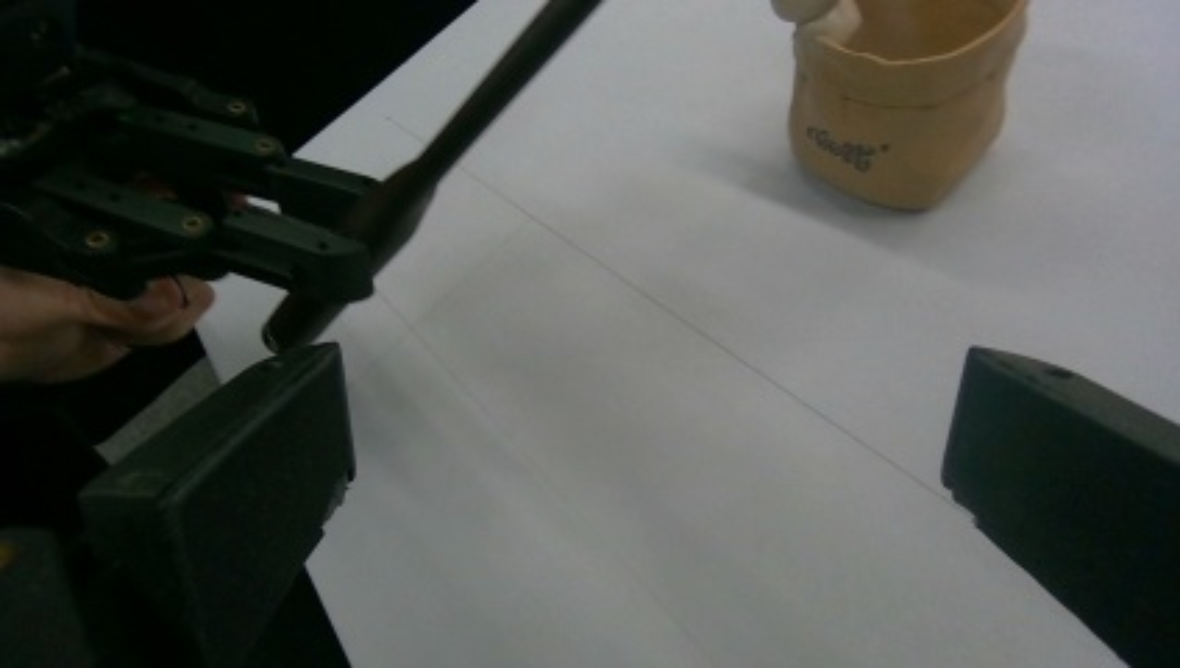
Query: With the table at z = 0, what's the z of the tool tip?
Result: 5.2 inches
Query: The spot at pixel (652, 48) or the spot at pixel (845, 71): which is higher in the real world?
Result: The spot at pixel (845, 71)
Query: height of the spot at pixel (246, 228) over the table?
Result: 5.7 inches
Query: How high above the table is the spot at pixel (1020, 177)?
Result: 0.0 inches
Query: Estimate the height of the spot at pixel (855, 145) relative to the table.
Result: 1.5 inches
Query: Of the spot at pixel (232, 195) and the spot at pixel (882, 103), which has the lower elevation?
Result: The spot at pixel (882, 103)
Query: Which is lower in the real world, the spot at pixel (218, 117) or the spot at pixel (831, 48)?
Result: The spot at pixel (831, 48)
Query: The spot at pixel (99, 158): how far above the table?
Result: 6.3 inches
